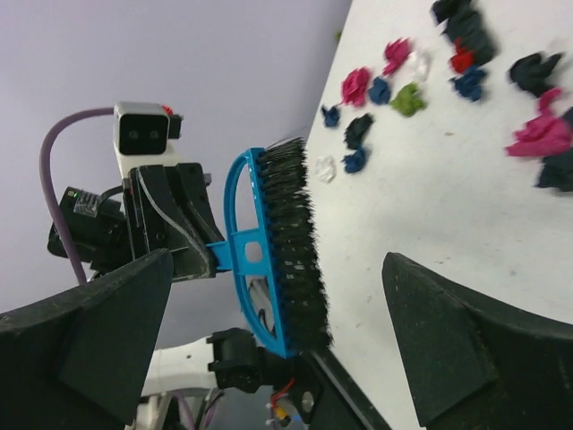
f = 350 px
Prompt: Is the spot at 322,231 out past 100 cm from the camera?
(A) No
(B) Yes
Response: A

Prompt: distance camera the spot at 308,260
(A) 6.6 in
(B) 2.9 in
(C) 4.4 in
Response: A

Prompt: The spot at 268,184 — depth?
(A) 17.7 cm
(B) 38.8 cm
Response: A

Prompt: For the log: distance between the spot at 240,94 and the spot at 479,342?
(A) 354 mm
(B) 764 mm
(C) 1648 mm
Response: B

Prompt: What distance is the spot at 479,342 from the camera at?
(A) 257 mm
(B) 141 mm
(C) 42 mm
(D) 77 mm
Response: D

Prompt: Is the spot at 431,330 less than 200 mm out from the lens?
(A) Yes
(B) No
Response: A

